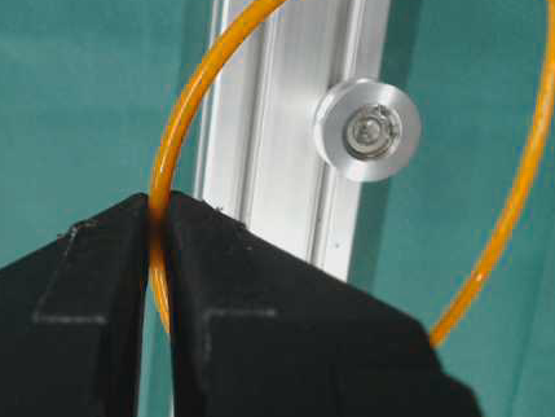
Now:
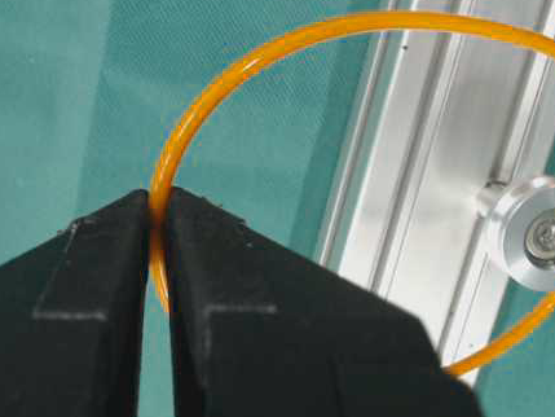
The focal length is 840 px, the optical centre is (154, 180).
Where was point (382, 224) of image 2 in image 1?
[239, 142]
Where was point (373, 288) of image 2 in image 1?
[239, 203]
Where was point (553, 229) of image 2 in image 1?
[368, 124]
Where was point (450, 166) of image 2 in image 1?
[292, 83]
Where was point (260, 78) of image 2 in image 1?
[118, 25]
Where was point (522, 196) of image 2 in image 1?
[337, 97]
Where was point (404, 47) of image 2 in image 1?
out of view
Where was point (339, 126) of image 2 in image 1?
[198, 60]
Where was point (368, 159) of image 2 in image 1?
[215, 85]
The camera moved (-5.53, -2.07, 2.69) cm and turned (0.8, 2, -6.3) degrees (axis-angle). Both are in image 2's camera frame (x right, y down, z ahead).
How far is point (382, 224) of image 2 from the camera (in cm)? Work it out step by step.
In image 1: (239, 142)
Lens distortion: small
Corrected for the turn = (239, 142) rotated by (-0.8, -2, 6.3) degrees = (212, 162)
Disparity in x = 212 - 382 = -170 px
Pixels from centre = 212 - 154 = 58 px
Depth = (focal length * move right - pixels from centre * move ahead) / disparity = (840 * (-5.53) - 58 * 2.69) / (-170) = (-4645.2 - 156.02) / (-170) = -4801.22 / (-170) = 28.2 cm
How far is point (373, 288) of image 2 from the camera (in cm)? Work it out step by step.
In image 1: (239, 203)
Lens distortion: small
Corrected for the turn = (239, 203) rotated by (-0.8, -2, 6.3) degrees = (206, 222)
Disparity in x = 206 - 373 = -167 px
Pixels from centre = 206 - 154 = 52 px
Depth = (focal length * move right - pixels from centre * move ahead) / disparity = (840 * (-5.53) - 52 * 2.69) / (-167) = (-4645.2 - 139.88) / (-167) = -4785.08 / (-167) = 28.7 cm
